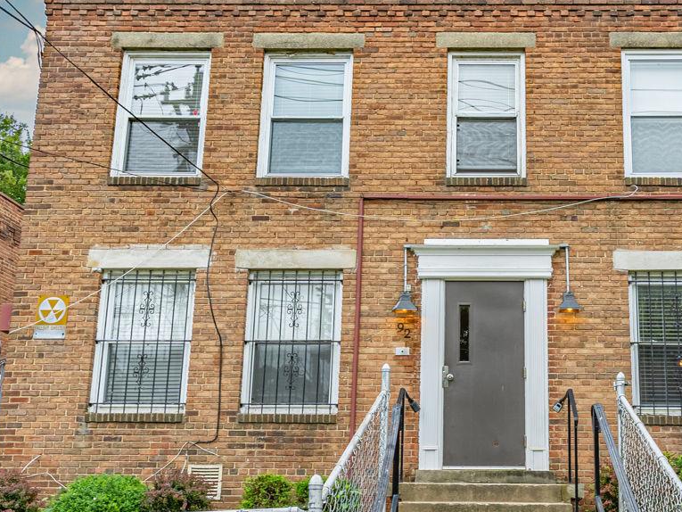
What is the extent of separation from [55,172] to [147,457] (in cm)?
370

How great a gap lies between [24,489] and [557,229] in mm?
6618

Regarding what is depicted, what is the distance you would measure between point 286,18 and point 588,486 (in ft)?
22.7

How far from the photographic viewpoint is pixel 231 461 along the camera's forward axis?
33.8 ft

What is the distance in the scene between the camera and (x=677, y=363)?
32.4 feet

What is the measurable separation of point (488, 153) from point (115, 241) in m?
4.66

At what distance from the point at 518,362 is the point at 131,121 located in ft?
18.8

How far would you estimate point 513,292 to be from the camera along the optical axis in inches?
406

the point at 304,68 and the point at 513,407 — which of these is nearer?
the point at 513,407

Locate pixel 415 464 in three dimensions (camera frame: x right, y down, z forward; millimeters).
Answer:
(864, 2338, 9812)

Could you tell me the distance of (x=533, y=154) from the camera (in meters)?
10.8

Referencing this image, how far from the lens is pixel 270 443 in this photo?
1029cm

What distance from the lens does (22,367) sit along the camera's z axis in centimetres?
1100

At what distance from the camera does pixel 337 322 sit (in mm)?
10610

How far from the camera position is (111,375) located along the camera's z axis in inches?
432

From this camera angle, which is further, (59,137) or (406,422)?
(59,137)

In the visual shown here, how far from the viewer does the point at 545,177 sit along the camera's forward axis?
419 inches

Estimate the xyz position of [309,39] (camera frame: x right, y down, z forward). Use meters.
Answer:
(-0.33, -2.72, 11.61)

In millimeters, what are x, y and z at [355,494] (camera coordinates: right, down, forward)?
(92, 1296, 4786)

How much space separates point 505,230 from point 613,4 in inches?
131

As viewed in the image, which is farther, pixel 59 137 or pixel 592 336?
pixel 59 137
